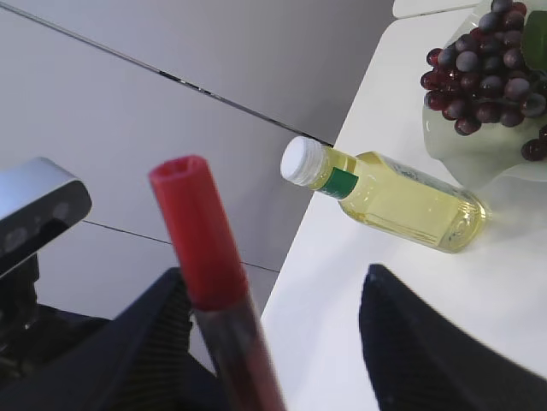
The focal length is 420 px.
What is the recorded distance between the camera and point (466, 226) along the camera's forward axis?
409 mm

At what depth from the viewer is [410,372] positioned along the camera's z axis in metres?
0.08

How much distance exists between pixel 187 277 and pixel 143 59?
0.90 meters

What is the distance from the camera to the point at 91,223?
3.316 ft

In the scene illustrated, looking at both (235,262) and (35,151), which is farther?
(35,151)

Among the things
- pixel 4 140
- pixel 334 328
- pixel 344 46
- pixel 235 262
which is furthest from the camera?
pixel 344 46

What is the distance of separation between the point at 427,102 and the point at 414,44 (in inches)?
8.88

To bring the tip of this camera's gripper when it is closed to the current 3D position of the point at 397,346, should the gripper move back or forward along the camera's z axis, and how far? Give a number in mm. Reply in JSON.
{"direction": "back", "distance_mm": 32}

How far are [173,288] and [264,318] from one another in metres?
0.69

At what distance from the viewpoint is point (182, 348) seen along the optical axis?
110 millimetres

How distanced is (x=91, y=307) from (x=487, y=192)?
1010mm

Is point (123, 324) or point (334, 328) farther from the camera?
point (334, 328)

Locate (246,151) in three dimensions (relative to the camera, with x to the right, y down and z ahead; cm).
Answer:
(-7.2, -9.5, 105.0)

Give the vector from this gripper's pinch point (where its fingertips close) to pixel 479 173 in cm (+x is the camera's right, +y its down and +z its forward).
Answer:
(18.5, -4.0, 25.9)

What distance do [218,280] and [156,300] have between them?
0.052 ft

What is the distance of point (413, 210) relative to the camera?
15.38 inches

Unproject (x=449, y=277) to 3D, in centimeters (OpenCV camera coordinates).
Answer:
(17.6, 9.0, 42.7)

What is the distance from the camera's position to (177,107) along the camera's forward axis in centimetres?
96.4

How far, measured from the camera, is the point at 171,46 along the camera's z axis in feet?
3.00

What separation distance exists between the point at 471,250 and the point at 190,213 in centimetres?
38.4

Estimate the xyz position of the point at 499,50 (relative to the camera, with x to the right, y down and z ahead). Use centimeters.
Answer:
(20.4, -12.6, 38.4)

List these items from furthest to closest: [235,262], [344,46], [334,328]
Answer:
[344,46] > [334,328] > [235,262]

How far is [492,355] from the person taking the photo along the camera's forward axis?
7.4cm

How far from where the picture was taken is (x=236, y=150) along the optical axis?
1.04 meters

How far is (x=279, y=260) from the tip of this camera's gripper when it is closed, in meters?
1.09

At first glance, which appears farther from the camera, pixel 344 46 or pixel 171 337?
pixel 344 46

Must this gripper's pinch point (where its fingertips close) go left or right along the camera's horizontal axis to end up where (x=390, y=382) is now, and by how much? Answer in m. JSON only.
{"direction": "right", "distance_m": 0.027}
